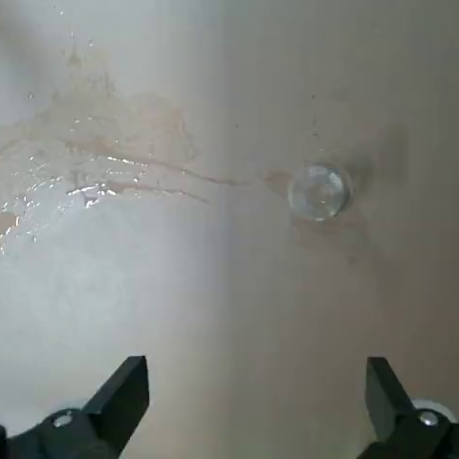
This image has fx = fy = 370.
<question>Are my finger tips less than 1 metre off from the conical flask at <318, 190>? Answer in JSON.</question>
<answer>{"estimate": true}</answer>
